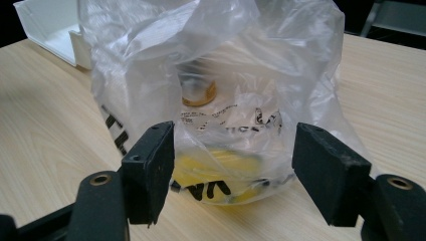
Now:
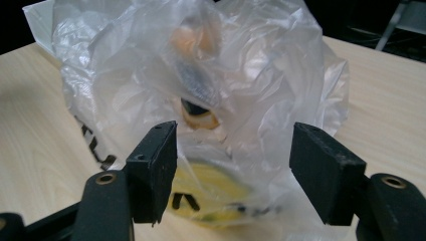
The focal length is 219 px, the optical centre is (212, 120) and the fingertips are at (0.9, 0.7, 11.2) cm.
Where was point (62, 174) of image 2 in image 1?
[63, 151]
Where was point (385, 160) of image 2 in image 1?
[376, 125]
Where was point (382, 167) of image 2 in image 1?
[373, 131]
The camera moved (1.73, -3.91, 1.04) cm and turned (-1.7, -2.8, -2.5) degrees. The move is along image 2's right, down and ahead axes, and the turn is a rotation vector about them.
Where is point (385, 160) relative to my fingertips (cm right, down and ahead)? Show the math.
In image 1: (376, 125)
Lens distortion: small
Corrected for the turn = (376, 125) rotated by (1.7, 2.8, 2.5) degrees = (393, 126)
Parallax in y = 126 − 160 = -34 px
Pixels from centre = 126 − 120 = 6 px
Depth = (focal length × move down − pixels from centre × move ahead) / parallax = (219 × (-3.91) − 6 × 1.04) / (-34) = (-856.29 − 6.24) / (-34) = -862.53 / (-34) = 25.4 cm
Right of the camera = (x − centre x) × depth / focal length = (385 − 212) × 25.4 / 219 = 20.1 cm
Down from the camera = (y − centre y) × depth / focal length = (160 − 120) × 25.4 / 219 = 4.6 cm
Offset = (right, down, depth) − fingertips = (20.1, 4.6, 25.4) − (0.9, 0.7, 11.2) = (19.2, 3.9, 14.2) cm
Between the fingers? no
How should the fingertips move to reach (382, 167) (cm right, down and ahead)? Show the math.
In image 1: (373, 131)
Lens distortion: small
Corrected for the turn = (373, 131) rotated by (1.7, 2.8, 2.5) degrees = (389, 132)
Parallax in y = 132 − 167 = -35 px
Pixels from centre = 132 − 120 = 12 px
Depth = (focal length × move down − pixels from centre × move ahead) / parallax = (219 × (-3.91) − 12 × 1.04) / (-35) = (-856.29 − 12.48) / (-35) = -868.77 / (-35) = 24.8 cm
Right of the camera ≈ 19.4 cm
Down from the camera ≈ 5.4 cm
Offset = (right, down, depth) − fingertips = (19.4, 5.4, 24.8) − (0.9, 0.7, 11.2) = (18.5, 4.7, 13.6) cm
Between the fingers? no
